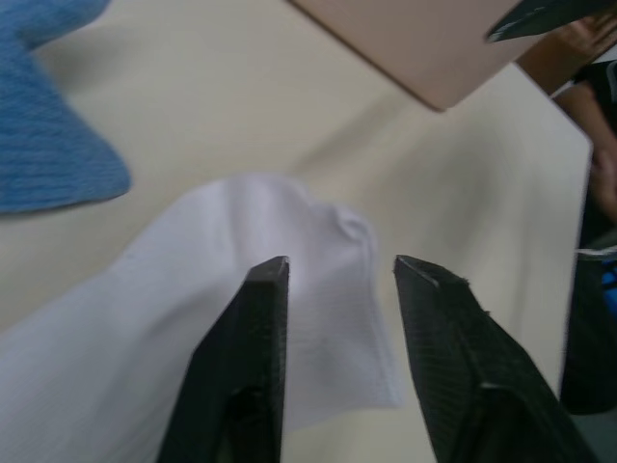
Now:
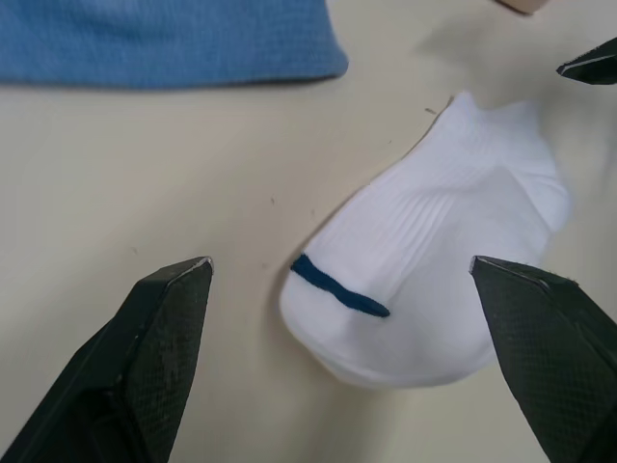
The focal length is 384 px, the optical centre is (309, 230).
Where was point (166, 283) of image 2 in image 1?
on the gripper
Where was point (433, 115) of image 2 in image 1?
hidden
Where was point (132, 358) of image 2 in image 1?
on the gripper
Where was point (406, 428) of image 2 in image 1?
out of view
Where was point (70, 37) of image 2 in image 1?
out of view
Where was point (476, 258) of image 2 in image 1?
on the gripper
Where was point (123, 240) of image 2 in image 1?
out of view
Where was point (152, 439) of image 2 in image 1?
on the gripper
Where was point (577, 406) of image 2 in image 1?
on the gripper
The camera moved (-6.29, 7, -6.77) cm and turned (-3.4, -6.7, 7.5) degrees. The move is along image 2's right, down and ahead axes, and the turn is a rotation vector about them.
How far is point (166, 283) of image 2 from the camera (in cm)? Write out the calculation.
Match in image 1: it moves with the camera, so can't triangulate
Depth by eye ≈ 7.5 cm
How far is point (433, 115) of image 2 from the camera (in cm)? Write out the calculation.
Match in image 1: hidden, so can't triangulate
Depth by eye ≈ 21.9 cm
